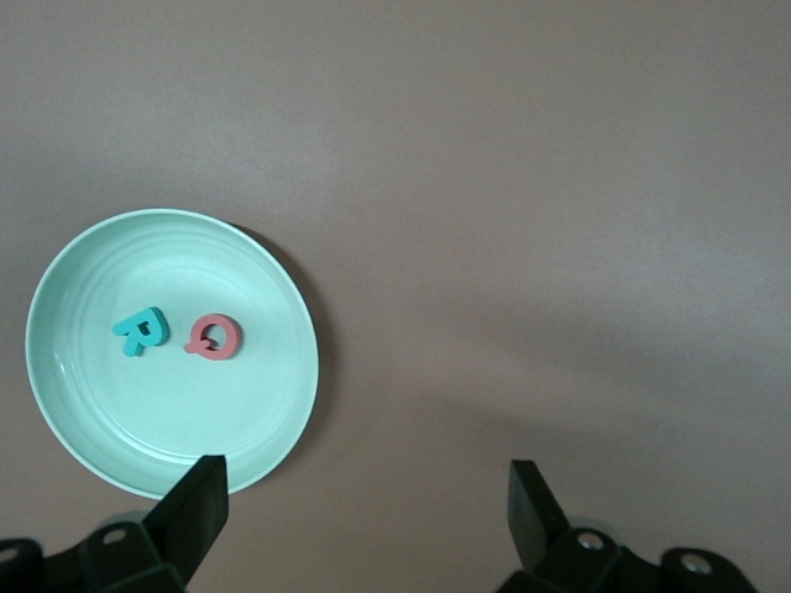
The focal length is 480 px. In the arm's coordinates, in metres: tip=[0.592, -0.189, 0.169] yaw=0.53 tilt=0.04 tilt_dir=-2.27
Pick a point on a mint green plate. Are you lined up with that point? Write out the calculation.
Mint green plate: at (136, 416)
Where the gripper would land: (393, 365)
Offset right in the image ≈ -0.187 m
Offset up in the image ≈ -0.035 m
Image right, in the arm's axes = (cos(yaw), sin(yaw)) = (cos(0.53), sin(0.53)) = (0.863, 0.506)
Image up, in the arm's axes = (-sin(yaw), cos(yaw)) = (-0.506, 0.863)
Move = offset right · image right + offset up · image up = -0.187 · (0.863, 0.506) + (-0.035) · (-0.506, 0.863) = (-0.144, -0.125) m
Goal = tip + move = (0.592, -0.189) + (-0.144, -0.125) = (0.448, -0.314) m
Length of the move = √((-0.144)² + (-0.125)²) = 0.191 m
Lined up (within 0.02 m)? 0.191 ≥ 0.02, so no
